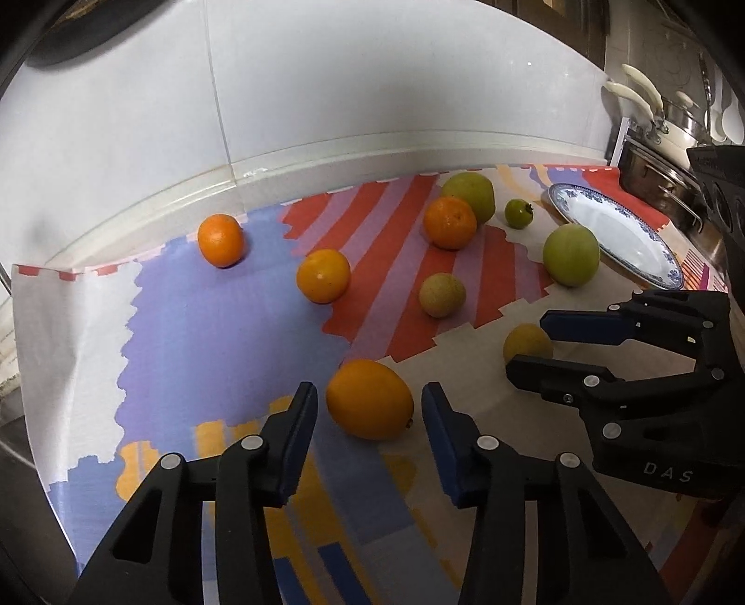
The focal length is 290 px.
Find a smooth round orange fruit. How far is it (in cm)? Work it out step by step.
Location: (321, 278)
Edge pixels: (304, 295), (343, 256)
Size in pixels = sqrt((343 - 304)^2 + (295 - 256)^2) = 55 px
Real size ≈ 3.3 cm
Distance = focal length * real size / size in pixels = 290 * 3.3 / 55 = 17.4 cm
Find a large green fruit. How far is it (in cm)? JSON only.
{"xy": [570, 248], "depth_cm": 16.5}
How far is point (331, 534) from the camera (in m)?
0.092
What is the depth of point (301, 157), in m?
0.238
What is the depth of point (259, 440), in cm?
7.5
